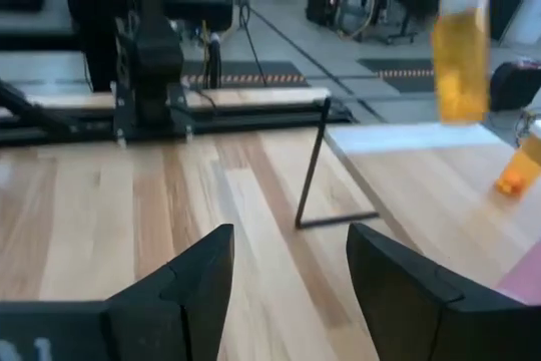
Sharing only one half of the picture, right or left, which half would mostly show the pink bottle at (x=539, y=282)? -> right
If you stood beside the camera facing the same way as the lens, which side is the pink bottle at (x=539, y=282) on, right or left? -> right
